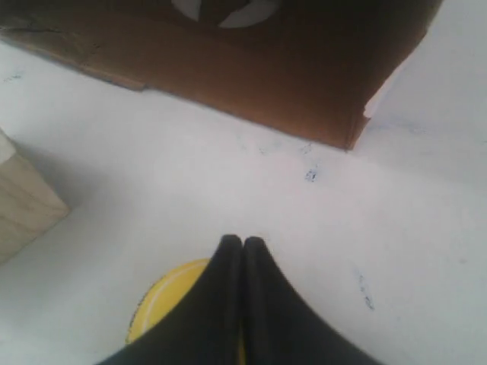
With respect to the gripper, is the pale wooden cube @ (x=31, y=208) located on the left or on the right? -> left
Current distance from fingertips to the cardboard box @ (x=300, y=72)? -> 0.151 m
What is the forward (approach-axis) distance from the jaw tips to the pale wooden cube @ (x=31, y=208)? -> 0.044 m
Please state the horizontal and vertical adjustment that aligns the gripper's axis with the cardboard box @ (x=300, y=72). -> right: 0.038 m, up: 0.045 m
